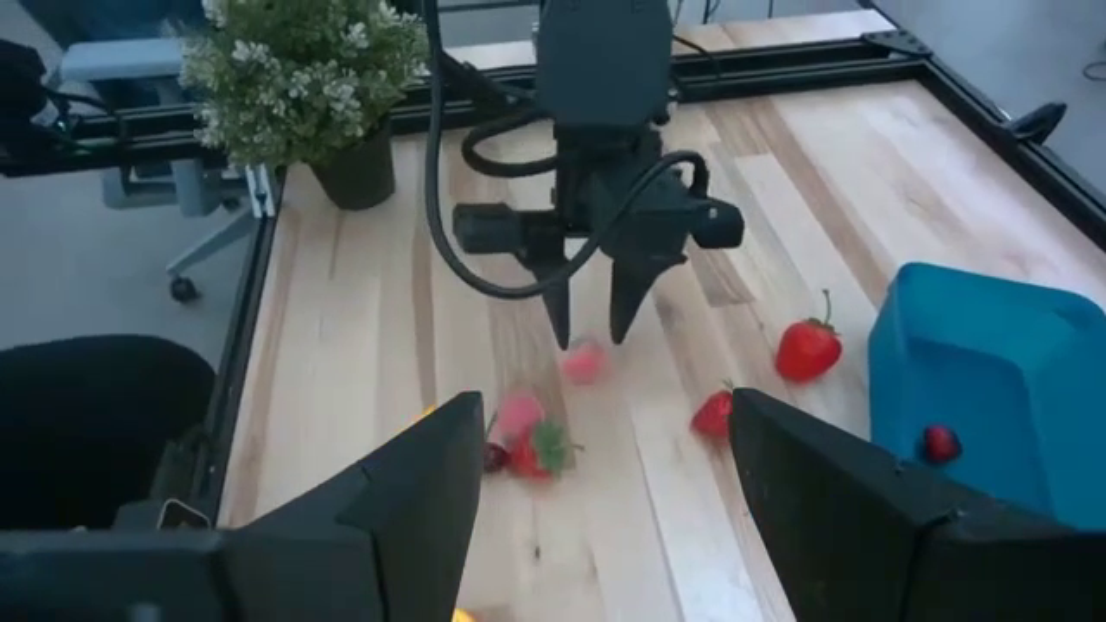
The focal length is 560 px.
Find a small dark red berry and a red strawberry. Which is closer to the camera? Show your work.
Small dark red berry: at (496, 456), depth ~ 35.8 cm
Red strawberry: at (807, 355), depth ~ 39.4 cm
Comparison: 35.8 < 39.4
Closer: small dark red berry
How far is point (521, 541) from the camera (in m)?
0.343
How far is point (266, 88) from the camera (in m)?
0.382
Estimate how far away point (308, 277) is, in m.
0.480
